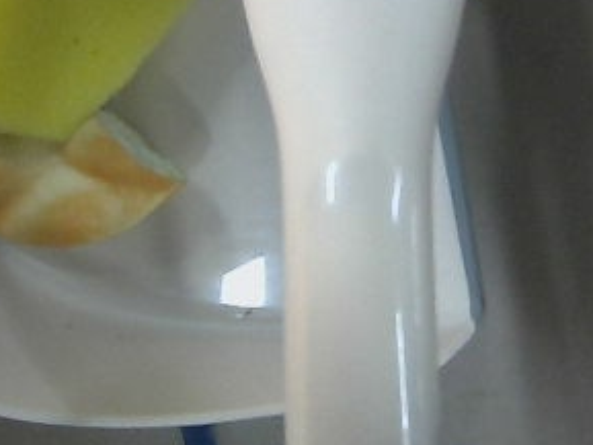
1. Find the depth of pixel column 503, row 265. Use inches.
10.0 in
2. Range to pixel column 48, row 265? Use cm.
26.8 cm
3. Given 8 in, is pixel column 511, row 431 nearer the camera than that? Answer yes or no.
no
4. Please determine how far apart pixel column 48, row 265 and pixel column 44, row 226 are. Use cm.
2.2 cm
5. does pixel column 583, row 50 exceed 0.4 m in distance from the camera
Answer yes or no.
no
